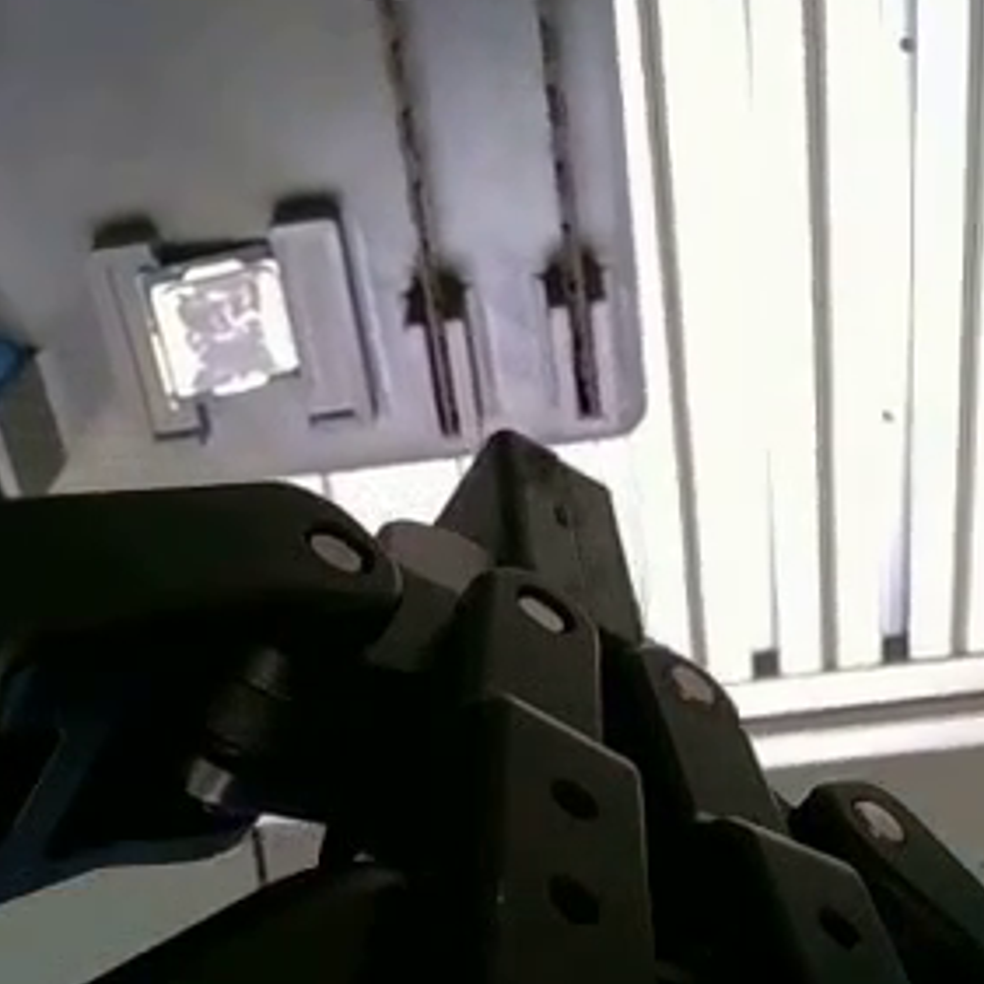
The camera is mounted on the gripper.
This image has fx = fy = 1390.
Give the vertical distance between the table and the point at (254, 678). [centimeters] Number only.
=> 26.0
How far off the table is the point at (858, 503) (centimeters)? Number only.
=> 0.0
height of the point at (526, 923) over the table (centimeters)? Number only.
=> 28.9
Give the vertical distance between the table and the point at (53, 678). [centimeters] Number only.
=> 27.2
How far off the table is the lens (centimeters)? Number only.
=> 34.6
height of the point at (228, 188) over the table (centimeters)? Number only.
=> 0.0
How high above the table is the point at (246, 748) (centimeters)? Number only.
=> 26.2
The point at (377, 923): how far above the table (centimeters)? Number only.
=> 28.5
